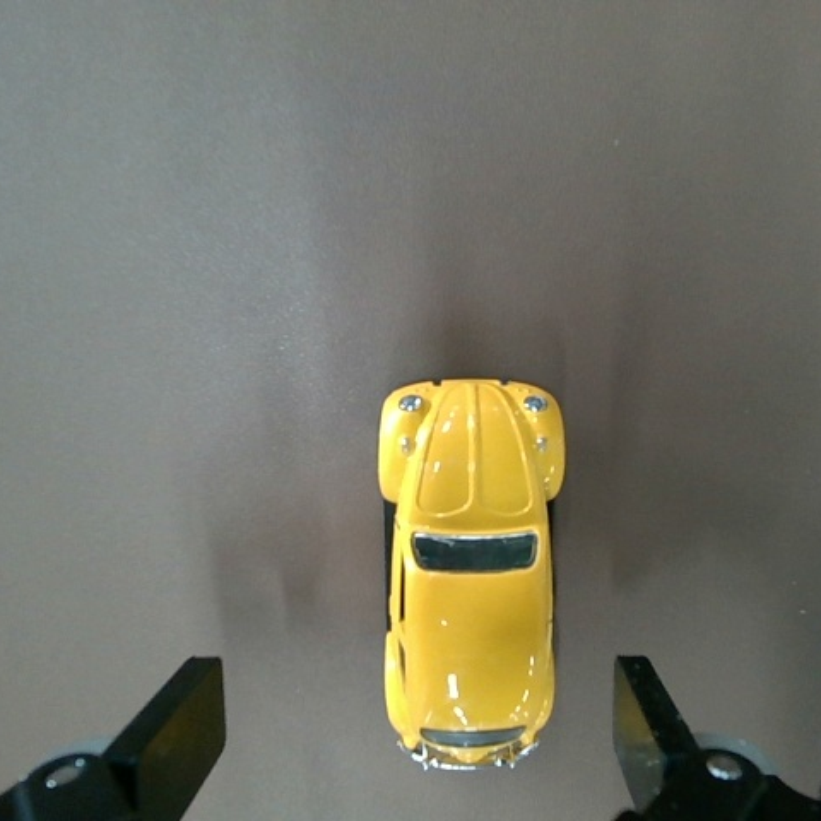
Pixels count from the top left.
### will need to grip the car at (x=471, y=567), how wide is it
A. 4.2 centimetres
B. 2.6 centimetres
A.

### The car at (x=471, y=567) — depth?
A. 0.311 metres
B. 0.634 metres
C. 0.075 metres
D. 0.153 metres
D.

